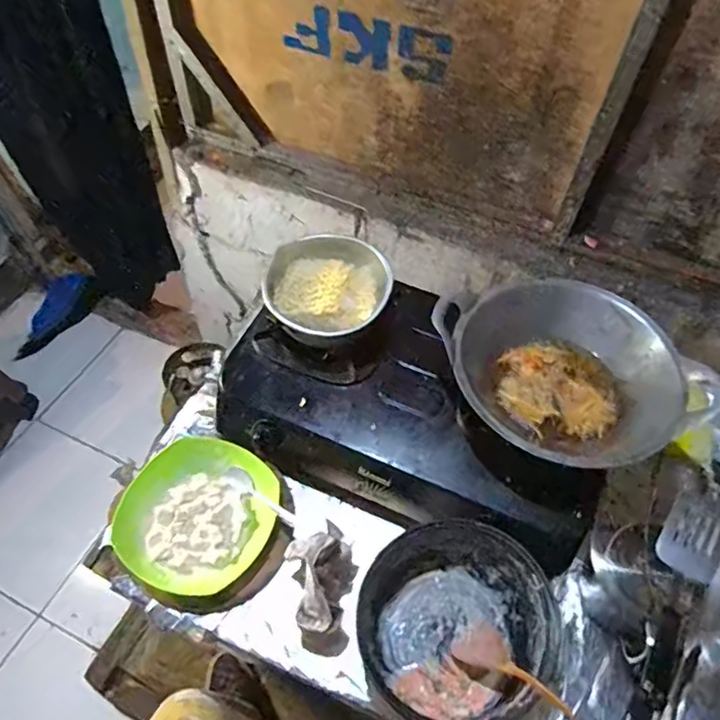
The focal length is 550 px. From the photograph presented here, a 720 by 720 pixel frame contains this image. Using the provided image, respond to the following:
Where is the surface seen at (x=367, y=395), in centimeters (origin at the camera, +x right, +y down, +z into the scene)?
(1.2, 5.5, 84.2)

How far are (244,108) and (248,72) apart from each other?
0.326ft

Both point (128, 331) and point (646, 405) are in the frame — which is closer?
point (646, 405)

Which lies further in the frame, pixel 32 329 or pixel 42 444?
pixel 32 329

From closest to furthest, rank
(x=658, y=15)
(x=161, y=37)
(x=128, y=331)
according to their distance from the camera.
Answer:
1. (x=658, y=15)
2. (x=161, y=37)
3. (x=128, y=331)

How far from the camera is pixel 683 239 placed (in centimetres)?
90.3

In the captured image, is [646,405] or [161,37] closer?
[646,405]

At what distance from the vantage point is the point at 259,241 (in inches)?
50.73

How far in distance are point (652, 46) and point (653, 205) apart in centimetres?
24.7

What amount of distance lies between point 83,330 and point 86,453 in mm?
485

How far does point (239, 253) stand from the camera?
1352 millimetres

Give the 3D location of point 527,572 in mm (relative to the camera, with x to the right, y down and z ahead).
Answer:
(218, 276, 707)

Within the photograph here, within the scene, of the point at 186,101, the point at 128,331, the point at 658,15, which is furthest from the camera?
the point at 128,331

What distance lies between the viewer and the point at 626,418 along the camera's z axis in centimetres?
75.5

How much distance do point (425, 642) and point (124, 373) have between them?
4.629 ft

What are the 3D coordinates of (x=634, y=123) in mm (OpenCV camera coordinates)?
(409, -352, 821)

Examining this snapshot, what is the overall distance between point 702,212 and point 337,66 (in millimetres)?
658

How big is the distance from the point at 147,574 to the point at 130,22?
0.99 m

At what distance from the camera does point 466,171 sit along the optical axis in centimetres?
100.3

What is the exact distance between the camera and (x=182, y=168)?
1231mm

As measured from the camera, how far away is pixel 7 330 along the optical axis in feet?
6.51

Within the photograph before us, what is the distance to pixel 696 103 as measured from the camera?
0.77m

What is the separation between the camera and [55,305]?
197.6cm
